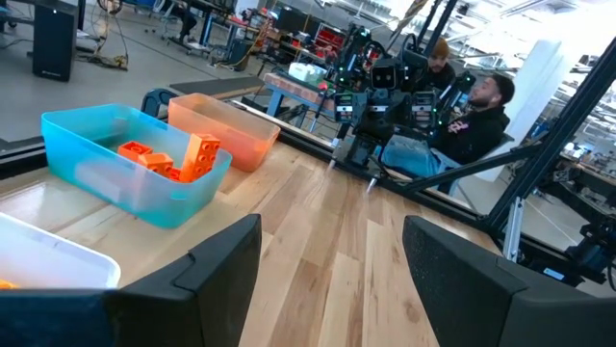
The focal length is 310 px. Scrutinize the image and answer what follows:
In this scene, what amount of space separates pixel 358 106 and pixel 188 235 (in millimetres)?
382

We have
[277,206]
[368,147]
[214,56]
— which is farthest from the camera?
[214,56]

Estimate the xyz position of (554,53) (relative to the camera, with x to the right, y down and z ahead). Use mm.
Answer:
(2785, -1396, 3506)

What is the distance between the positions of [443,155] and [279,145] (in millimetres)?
1764

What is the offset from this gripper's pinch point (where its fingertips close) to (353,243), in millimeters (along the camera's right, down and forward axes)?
(57, 83, 370)

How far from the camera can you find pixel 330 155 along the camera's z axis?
771mm

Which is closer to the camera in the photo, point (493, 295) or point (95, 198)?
point (493, 295)

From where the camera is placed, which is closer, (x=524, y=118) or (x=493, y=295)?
(x=493, y=295)

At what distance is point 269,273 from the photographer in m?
0.35

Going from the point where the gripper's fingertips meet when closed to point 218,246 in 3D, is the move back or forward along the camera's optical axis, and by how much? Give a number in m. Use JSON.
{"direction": "back", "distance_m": 0.031}

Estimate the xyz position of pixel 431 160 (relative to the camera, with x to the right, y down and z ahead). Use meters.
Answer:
(0.856, -0.112, 2.189)

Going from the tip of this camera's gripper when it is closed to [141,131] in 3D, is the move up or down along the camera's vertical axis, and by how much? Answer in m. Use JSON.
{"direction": "up", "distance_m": 0.083}

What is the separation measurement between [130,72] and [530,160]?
4.33m

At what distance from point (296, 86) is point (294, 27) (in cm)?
268.7

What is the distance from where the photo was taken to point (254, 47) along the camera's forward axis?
4514 mm

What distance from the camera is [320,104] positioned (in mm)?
1861

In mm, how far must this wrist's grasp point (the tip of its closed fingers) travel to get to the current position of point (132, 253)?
273

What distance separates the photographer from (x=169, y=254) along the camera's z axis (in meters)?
0.32

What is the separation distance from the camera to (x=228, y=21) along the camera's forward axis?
180.94 inches

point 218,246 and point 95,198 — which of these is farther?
point 95,198

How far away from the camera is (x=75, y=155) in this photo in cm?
33.3

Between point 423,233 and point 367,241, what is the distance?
42.3 cm

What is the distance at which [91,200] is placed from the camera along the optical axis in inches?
13.51

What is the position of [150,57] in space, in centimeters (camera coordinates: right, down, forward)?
(-247.8, -185.2, 481.8)

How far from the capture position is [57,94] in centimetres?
258.0

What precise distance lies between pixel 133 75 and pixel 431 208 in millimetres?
4086

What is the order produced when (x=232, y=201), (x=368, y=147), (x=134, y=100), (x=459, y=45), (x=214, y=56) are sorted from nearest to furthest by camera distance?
(x=232, y=201)
(x=368, y=147)
(x=134, y=100)
(x=459, y=45)
(x=214, y=56)
